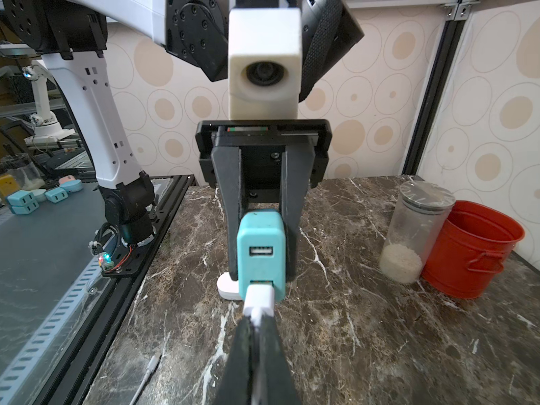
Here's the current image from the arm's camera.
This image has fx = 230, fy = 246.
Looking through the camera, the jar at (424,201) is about 31 centimetres away.
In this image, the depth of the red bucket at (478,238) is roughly 31 centimetres.
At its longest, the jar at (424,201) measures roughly 16 centimetres.
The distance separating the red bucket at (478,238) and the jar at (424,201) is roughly 8 centimetres.
